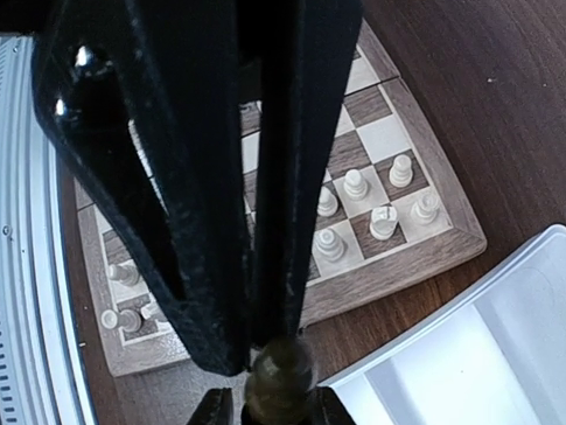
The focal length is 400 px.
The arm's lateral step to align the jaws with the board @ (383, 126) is 8 centimeters to the right.
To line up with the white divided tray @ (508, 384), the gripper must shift right.
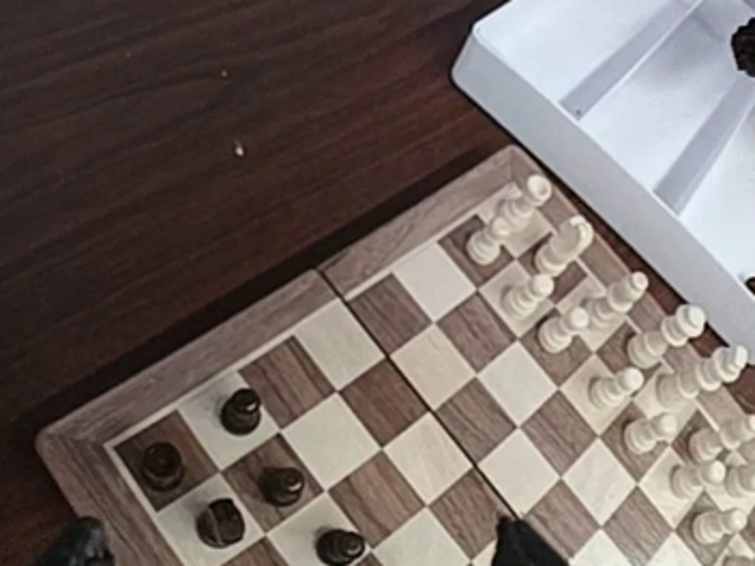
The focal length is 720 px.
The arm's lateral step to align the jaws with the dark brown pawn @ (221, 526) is 3 centimeters to the left.
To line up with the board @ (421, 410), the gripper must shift right.
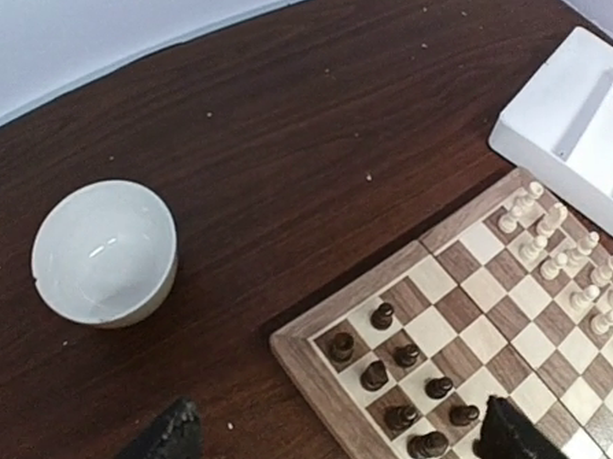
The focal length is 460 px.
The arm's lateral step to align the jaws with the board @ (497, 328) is 12 centimeters to the right.
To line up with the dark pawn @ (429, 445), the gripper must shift right.
